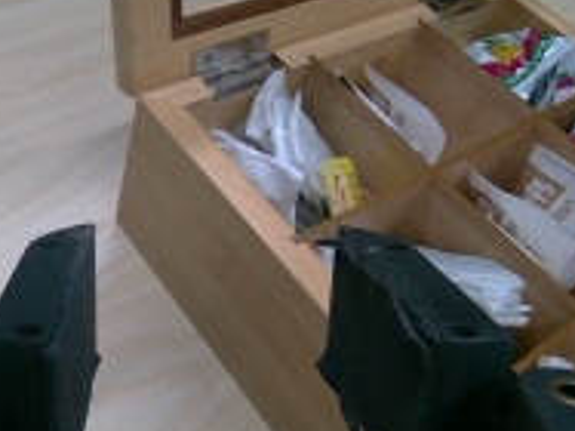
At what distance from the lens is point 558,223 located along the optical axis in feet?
0.977

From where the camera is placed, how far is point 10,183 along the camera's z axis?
29.0 cm

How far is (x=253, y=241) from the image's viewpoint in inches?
8.63

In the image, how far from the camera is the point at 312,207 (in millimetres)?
258

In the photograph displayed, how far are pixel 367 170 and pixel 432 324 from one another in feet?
0.659

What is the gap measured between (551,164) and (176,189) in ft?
0.499

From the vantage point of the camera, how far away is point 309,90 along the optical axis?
28.8 centimetres

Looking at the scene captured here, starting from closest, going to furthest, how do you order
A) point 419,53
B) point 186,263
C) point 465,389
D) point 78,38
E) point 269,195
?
point 465,389, point 269,195, point 186,263, point 419,53, point 78,38

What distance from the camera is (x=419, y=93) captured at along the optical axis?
1.091 feet

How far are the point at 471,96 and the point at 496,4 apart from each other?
7.5 centimetres

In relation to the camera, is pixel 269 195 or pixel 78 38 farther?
pixel 78 38

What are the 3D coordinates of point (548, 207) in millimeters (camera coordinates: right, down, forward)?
(104, -3, 298)

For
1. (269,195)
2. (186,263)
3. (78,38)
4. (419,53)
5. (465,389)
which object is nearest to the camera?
(465,389)

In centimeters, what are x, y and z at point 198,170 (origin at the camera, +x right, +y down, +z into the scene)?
(-3.1, -1.5, 23.0)

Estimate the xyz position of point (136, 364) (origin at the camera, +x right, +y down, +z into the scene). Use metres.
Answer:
(-0.059, 0.058, 0.254)

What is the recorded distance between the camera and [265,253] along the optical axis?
21.7cm

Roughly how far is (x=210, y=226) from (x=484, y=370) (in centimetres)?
16.6

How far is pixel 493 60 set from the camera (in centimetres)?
35.0

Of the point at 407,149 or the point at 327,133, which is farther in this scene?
the point at 327,133

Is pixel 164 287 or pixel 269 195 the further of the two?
pixel 164 287

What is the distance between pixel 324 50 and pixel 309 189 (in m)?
0.072

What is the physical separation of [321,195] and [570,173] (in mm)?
105

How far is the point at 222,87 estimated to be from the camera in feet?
0.856
